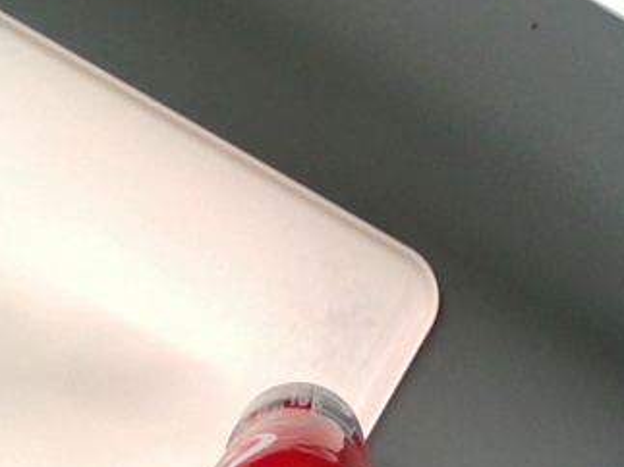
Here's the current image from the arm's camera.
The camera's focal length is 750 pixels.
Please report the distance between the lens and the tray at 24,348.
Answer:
45.4 cm.
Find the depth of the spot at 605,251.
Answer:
48.0 cm.
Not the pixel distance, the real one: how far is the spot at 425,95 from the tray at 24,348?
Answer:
29.8 cm.
